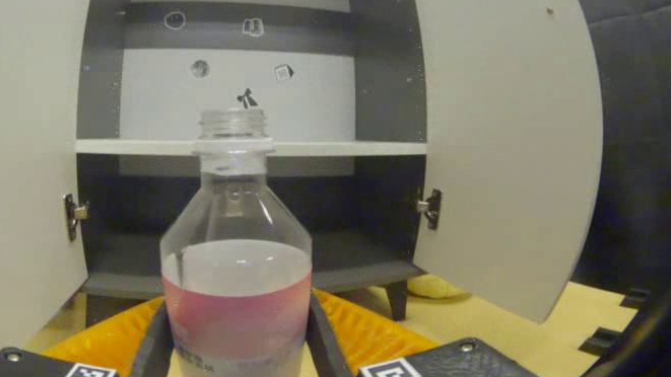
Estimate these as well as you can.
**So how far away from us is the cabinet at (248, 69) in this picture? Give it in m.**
approx. 0.633 metres

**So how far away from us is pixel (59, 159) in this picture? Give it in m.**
approx. 0.262 metres

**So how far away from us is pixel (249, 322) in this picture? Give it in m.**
approx. 0.108 metres

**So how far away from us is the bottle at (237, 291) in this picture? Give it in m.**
approx. 0.104 metres

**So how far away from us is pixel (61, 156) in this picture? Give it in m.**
approx. 0.266 metres

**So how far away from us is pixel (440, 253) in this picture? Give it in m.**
approx. 0.453 metres

